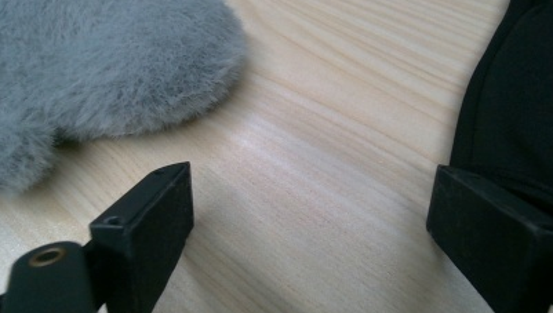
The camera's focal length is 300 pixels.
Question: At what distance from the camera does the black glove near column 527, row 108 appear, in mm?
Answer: about 114 millimetres

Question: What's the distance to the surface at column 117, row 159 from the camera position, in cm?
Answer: about 11.8 centimetres

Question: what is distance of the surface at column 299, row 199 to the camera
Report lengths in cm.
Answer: about 10.9 centimetres

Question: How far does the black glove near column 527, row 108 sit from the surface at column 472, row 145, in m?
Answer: about 0.030 metres

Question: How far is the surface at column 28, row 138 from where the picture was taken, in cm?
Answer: about 9.9 centimetres

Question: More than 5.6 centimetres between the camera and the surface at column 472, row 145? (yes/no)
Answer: yes

